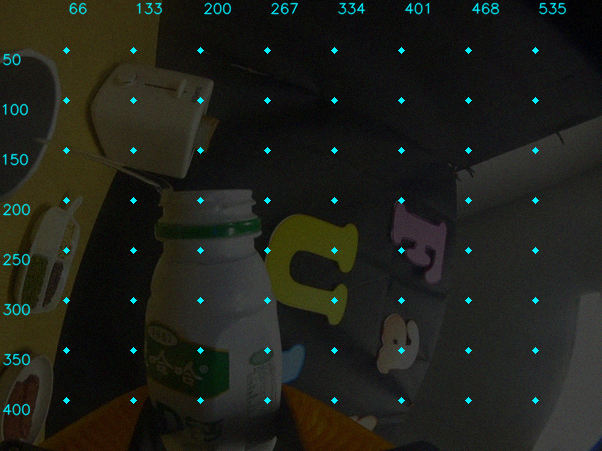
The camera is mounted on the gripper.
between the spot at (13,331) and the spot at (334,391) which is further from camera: The spot at (334,391).
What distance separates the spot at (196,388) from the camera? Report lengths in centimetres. 8.8 cm.
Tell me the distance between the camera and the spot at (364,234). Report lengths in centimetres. 116.2 cm.
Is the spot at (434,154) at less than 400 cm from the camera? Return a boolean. True
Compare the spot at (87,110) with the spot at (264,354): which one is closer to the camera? The spot at (264,354).
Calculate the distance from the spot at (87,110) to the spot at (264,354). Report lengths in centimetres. 58.5 cm.
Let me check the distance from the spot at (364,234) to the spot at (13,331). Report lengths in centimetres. 111.8 cm.
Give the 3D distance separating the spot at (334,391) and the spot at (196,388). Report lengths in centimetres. 99.1 cm.
